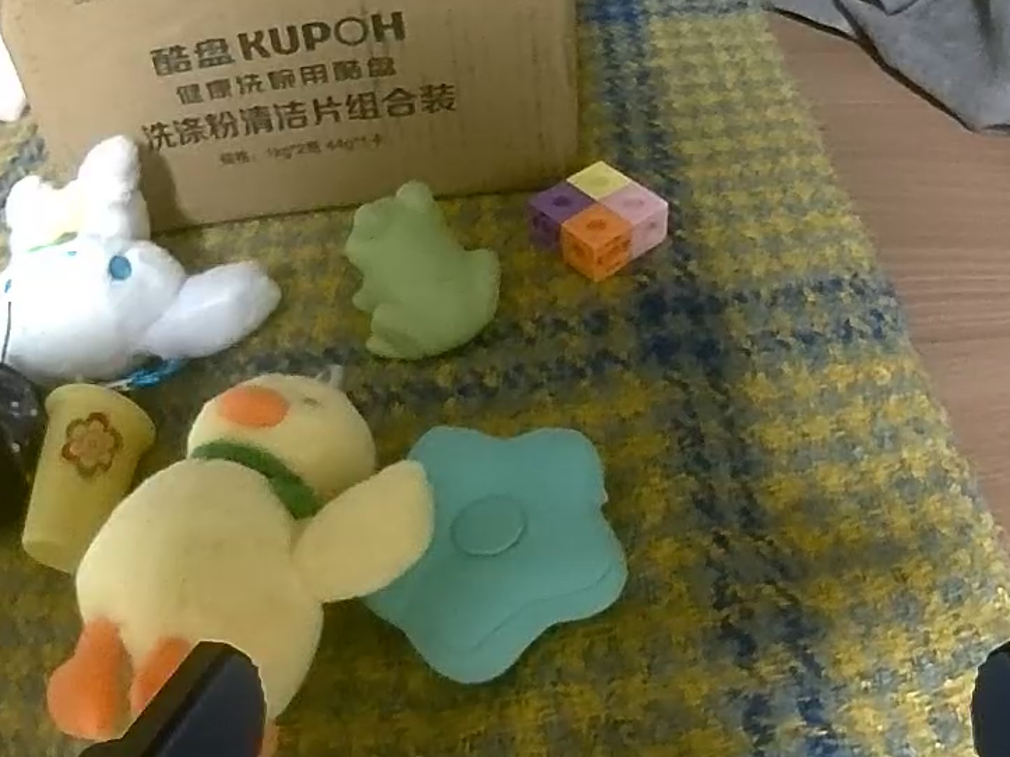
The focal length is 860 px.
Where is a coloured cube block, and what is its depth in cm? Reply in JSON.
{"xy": [601, 218], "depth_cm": 32.6}
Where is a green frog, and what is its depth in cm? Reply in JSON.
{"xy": [416, 274], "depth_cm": 29.5}
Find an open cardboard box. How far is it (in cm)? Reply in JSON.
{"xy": [312, 57], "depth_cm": 29.4}
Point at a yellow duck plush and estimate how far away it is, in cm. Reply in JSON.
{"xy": [235, 546], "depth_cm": 19.4}
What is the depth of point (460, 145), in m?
0.34
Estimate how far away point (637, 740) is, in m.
0.22
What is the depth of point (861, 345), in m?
0.31
